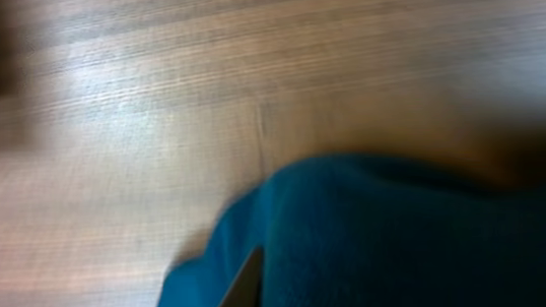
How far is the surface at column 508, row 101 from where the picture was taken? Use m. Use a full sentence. In camera coordinates, the surface at column 508, row 101 has a depth of 0.170 meters.
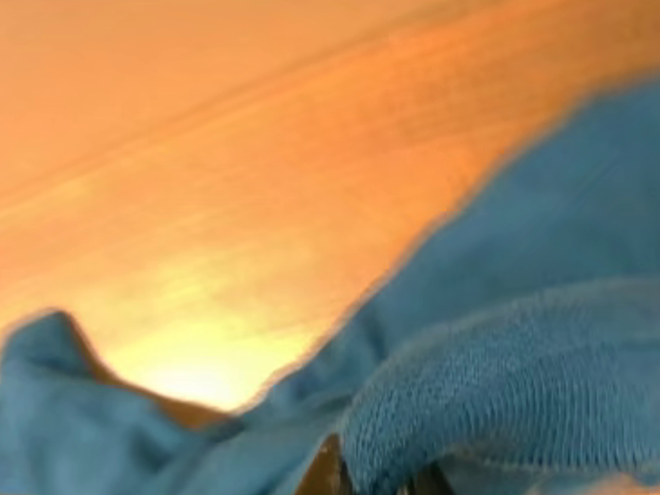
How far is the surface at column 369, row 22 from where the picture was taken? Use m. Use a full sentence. In camera coordinates, the surface at column 369, row 22 has a depth of 0.478 meters.
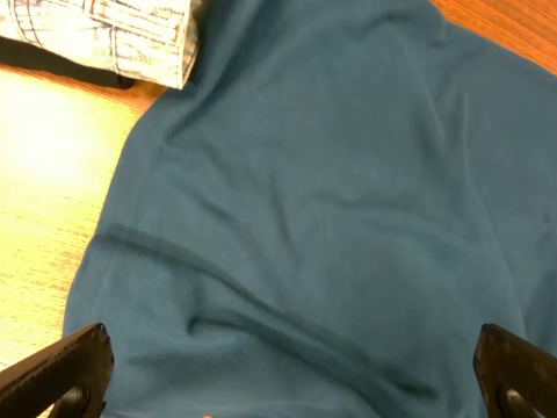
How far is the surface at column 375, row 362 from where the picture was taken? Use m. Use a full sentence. In camera coordinates, the surface at column 375, row 362 has a depth of 0.314 meters.
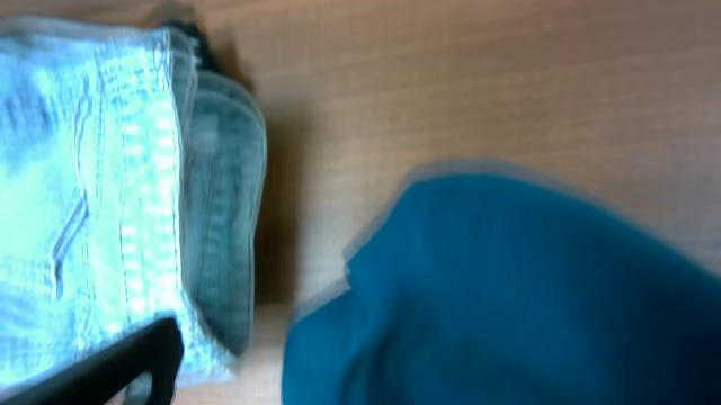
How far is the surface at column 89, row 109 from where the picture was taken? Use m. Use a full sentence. In camera coordinates, the surface at column 89, row 109 has a depth of 0.224 meters.
